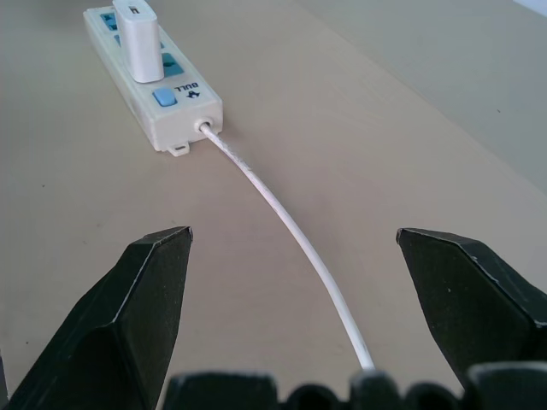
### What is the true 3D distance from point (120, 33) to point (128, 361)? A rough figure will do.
~25cm

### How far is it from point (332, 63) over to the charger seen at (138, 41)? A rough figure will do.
~24cm

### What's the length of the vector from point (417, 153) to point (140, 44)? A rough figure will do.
~26cm

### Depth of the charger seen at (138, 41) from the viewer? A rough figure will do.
~23cm

